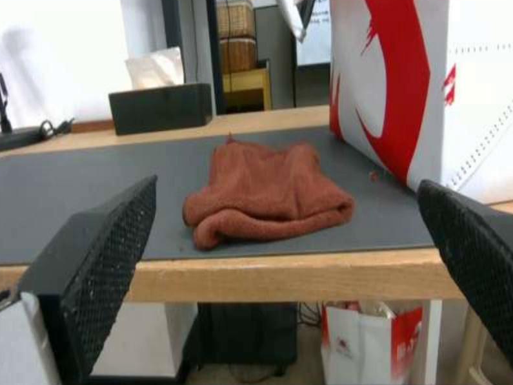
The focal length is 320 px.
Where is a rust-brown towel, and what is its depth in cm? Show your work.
Position in the image: (266, 197)
Edge pixels: (186, 197), (330, 178)
Apparent size = √((330 - 186)² + (197 - 178)²) = 145 px
Actual size ≈ 12.3 cm
Distance = focal length × actual size / apparent size = 320 × 12.3 / 145 = 27.1 cm
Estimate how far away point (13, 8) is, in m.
0.92
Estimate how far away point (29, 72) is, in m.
0.96
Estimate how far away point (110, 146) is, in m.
0.64
